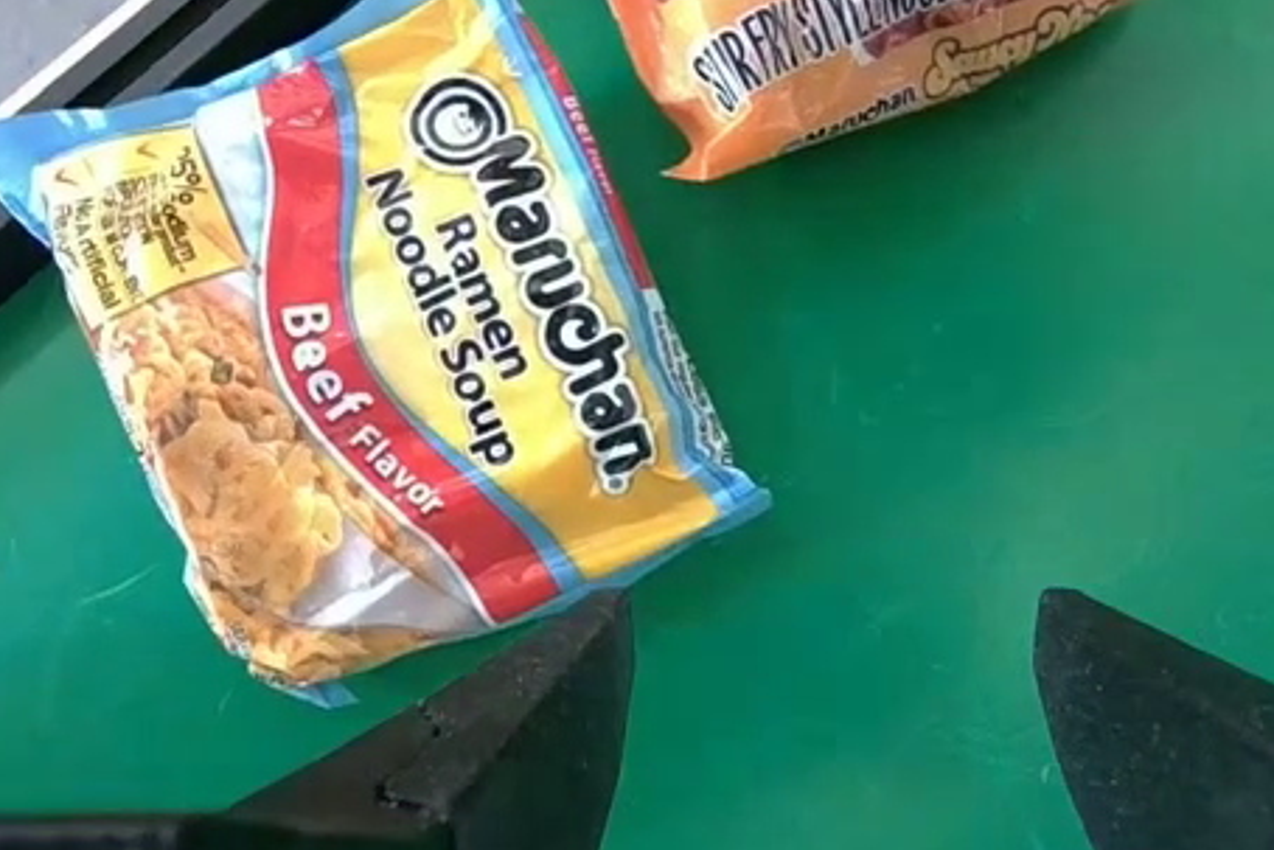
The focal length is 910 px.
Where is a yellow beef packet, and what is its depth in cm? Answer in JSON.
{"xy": [383, 349], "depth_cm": 18.5}
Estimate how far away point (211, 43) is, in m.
0.211
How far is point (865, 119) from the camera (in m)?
0.206
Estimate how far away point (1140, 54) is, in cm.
23.0
